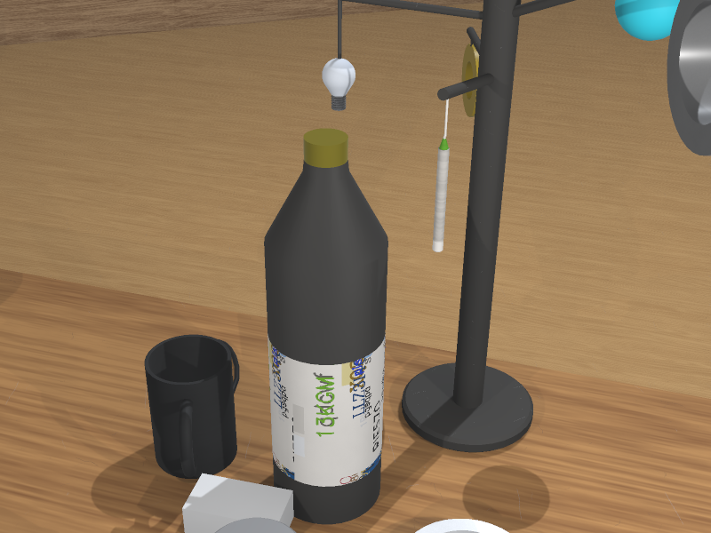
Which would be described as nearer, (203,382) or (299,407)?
(299,407)

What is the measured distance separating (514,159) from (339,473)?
230.5cm

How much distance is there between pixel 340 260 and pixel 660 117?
2834 mm

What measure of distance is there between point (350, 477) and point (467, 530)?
0.097 meters

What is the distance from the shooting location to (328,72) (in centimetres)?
75.2

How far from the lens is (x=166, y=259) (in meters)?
2.408

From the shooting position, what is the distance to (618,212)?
2.655 meters

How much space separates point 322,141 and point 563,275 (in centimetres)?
179.4

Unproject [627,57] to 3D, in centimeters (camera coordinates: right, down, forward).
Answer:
(105.0, -80.9, 379.7)

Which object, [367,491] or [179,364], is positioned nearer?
[367,491]

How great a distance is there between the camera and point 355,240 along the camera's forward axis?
66.4cm

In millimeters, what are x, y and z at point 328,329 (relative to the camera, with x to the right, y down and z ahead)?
(-19, 44, 682)

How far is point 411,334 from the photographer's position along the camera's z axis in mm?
2140

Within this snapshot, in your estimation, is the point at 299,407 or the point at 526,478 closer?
the point at 299,407

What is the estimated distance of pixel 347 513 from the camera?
2.542 ft

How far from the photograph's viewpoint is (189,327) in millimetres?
1014

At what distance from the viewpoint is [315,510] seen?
30.28 inches
